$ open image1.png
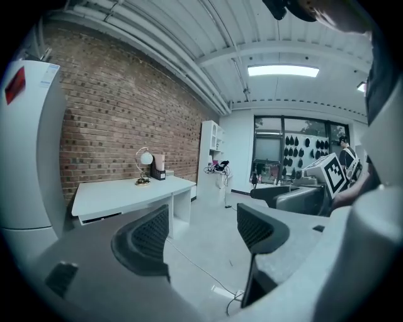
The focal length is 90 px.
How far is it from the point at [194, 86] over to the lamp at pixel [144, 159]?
1.70 metres.
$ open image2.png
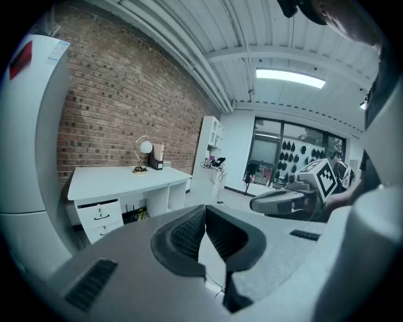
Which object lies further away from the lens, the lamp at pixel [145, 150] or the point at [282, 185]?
The point at [282, 185].
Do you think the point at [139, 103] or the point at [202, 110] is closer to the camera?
The point at [139, 103].
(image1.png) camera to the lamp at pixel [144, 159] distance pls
0.89 metres.
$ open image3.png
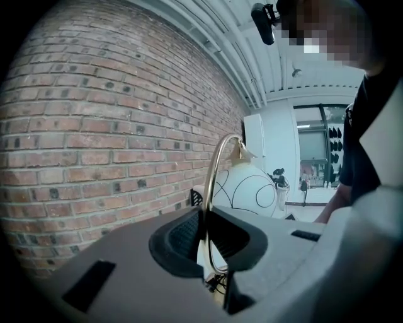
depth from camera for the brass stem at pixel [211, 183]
0.10 metres.
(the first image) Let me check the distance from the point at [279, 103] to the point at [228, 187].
2.91 metres.
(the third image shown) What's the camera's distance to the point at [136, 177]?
0.35 metres.
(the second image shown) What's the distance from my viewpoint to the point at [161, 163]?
1.17 metres.
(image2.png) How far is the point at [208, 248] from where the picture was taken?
0.90 metres.
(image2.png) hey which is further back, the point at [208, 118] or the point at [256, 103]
The point at [256, 103].
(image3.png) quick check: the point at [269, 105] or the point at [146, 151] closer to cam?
The point at [146, 151].
